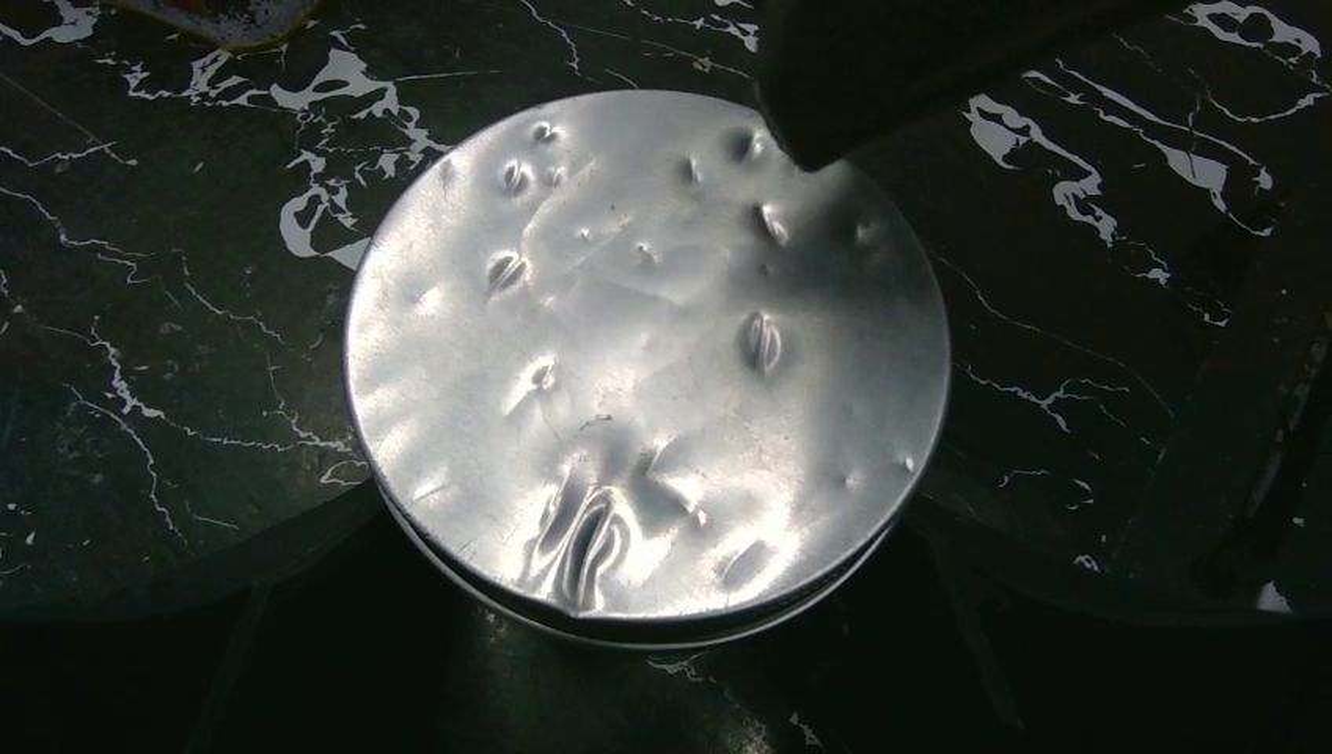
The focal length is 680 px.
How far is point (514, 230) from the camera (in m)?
0.097
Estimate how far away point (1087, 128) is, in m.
0.208
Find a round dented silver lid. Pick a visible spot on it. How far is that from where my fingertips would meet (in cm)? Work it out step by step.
Where the fingertips would meet: at (642, 464), depth ≈ 14.9 cm
Round dented silver lid: at (649, 329), depth ≈ 9.1 cm
Forward = object depth − fingertip depth = 9.1 − 14.9 = -5.8 cm
Right of the fingertips ≈ 0.2 cm
Down from the fingertips ≈ -2.5 cm
Straight-line distance = √(forward² + right² + down²) = √((-5.8)² + 0.2² + (-2.5)²) = 6.3 cm
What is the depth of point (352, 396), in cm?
8.6
